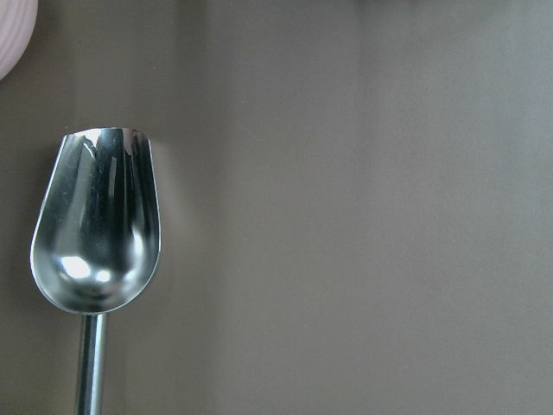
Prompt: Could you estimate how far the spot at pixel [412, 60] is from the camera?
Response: About 0.328 m

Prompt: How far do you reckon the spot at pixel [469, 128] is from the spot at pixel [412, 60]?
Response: About 0.073 m

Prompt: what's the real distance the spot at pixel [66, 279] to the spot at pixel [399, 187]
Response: About 0.272 m

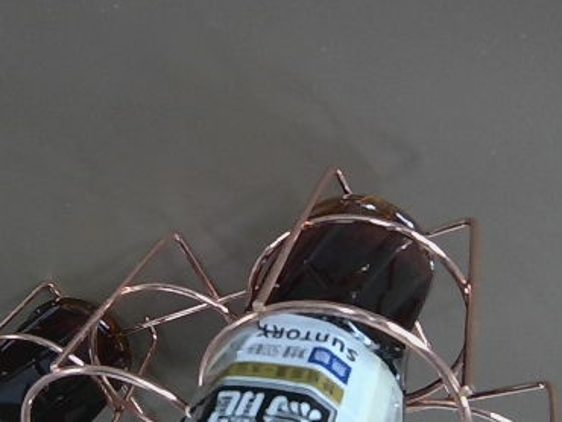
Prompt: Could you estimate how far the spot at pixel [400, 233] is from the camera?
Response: About 0.269 m

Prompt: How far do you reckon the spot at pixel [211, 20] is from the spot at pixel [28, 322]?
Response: About 0.177 m

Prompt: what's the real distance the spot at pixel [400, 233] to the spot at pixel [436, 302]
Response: About 0.108 m

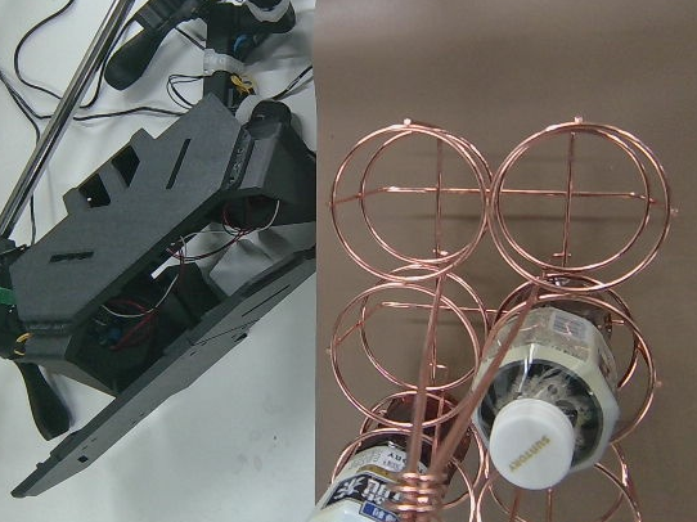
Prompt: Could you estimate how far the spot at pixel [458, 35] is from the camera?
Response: About 0.442 m

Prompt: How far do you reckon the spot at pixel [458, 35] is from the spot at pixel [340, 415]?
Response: About 0.314 m

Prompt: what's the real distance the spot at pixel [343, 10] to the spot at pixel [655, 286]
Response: About 0.310 m

